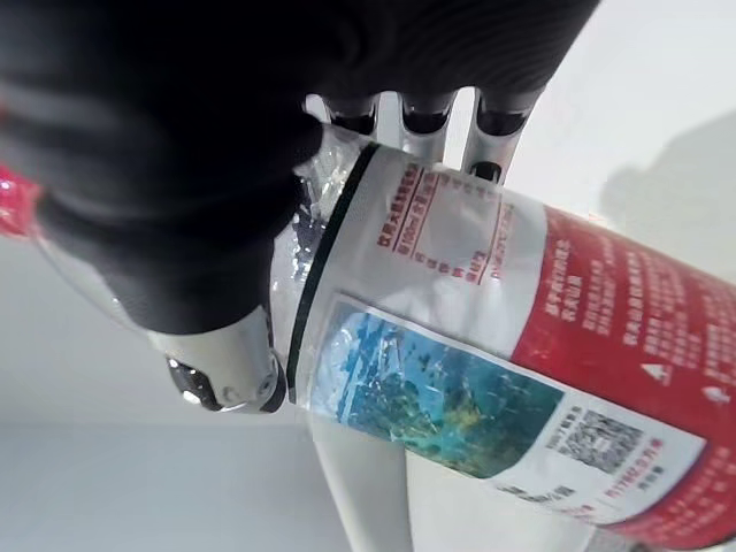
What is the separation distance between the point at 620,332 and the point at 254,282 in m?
0.079

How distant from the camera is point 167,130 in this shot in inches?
1.57

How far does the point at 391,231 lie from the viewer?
0.083 meters

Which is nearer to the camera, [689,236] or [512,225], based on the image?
[512,225]

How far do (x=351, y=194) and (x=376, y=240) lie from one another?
0.043 feet

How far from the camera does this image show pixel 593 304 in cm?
7.9

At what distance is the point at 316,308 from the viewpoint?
0.081m

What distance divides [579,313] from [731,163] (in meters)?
0.118

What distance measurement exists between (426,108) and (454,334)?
69 millimetres

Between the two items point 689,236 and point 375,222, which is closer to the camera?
point 375,222

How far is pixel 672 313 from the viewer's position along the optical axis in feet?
0.266

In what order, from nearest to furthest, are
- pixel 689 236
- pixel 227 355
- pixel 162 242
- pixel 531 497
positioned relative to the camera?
pixel 162 242 < pixel 227 355 < pixel 531 497 < pixel 689 236

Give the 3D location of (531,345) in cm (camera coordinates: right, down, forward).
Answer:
(3.7, 1.2, 7.5)

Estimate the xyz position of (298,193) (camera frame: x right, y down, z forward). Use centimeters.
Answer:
(-1.0, -1.6, 6.0)

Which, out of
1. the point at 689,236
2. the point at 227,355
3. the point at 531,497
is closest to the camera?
the point at 227,355

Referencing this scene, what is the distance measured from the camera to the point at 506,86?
6.6cm

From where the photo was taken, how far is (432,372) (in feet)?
0.256

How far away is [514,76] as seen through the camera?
62mm

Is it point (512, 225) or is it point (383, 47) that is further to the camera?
point (512, 225)

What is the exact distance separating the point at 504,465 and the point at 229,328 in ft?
0.234

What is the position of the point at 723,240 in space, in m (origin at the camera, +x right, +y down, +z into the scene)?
(0.138, -0.018, 0.129)

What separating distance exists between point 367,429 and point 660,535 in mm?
77

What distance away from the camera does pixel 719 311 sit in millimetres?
84
